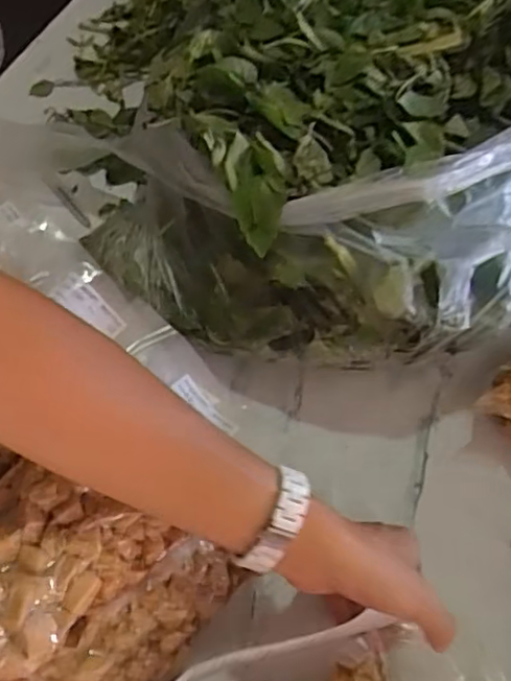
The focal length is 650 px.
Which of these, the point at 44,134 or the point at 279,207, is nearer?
the point at 279,207

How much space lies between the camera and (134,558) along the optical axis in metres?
0.34

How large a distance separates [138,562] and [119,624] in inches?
1.79

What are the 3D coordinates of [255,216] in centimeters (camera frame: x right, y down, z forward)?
(-0.3, -7.3, 40.4)

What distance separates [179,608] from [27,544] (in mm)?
103

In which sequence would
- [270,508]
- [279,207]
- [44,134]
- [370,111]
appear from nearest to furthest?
[270,508] < [279,207] < [370,111] < [44,134]

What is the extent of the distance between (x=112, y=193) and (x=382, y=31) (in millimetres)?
236

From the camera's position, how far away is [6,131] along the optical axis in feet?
1.69

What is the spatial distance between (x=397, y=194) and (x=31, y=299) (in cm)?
23.0

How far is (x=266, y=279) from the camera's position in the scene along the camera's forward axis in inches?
16.98

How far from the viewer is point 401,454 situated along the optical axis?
49.4 cm

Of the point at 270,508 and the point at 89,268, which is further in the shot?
the point at 89,268

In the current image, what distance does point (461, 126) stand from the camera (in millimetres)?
479

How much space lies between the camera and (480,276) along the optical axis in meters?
0.45

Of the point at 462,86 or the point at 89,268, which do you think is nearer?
the point at 89,268

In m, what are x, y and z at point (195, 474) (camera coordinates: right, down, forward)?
(-0.029, 0.063, 0.299)

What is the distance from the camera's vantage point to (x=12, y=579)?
1.004 ft

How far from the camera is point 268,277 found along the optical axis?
43.1 centimetres

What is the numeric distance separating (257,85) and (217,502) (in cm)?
27.0

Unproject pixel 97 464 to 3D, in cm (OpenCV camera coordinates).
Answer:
(-7.3, 5.7, 28.7)

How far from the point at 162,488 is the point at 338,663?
0.655 feet

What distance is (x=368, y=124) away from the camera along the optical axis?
0.45 metres

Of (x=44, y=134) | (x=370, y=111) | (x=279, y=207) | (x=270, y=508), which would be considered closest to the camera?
(x=270, y=508)
